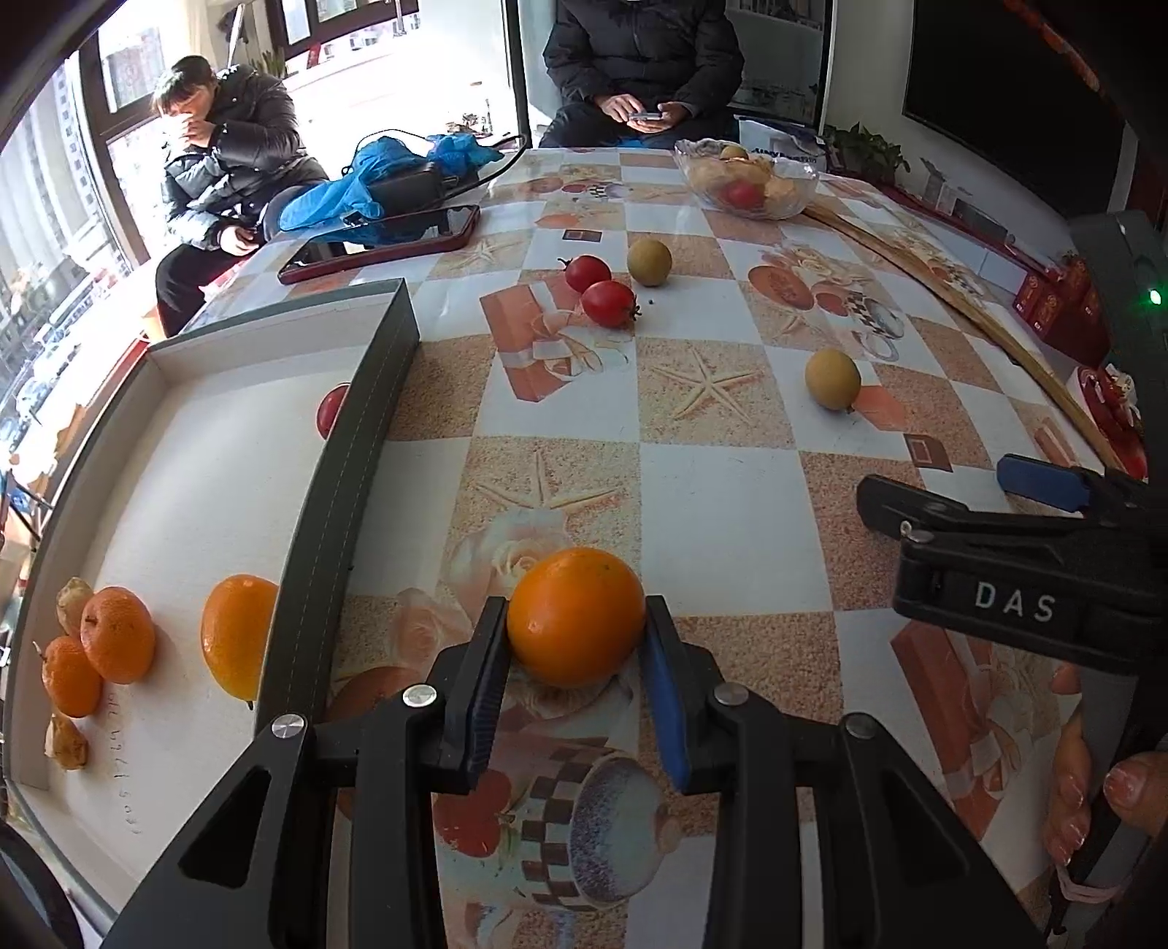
From the lens, the orange near (577, 607) is about 4 in away.
The z-distance from the camera to the tray is 6 in.
Seen from the camera, the red tomato near (606, 301) lies at a depth of 8 in.
